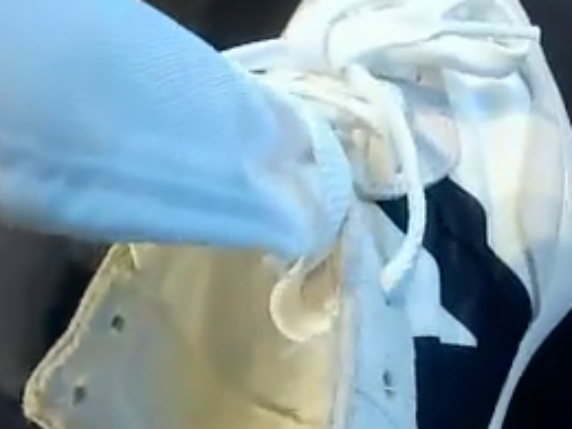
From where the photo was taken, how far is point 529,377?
0.163 metres

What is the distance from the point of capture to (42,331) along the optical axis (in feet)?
1.242

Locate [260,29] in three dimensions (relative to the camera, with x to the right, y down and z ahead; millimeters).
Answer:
(-23, -122, 292)

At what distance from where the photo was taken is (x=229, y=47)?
304 mm

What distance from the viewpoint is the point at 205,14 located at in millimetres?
331

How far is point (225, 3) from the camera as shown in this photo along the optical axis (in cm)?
32.2

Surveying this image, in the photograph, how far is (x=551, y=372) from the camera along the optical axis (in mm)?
158

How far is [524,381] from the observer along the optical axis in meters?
0.163

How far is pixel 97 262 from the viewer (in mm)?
337

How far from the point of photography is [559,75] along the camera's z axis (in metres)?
0.184
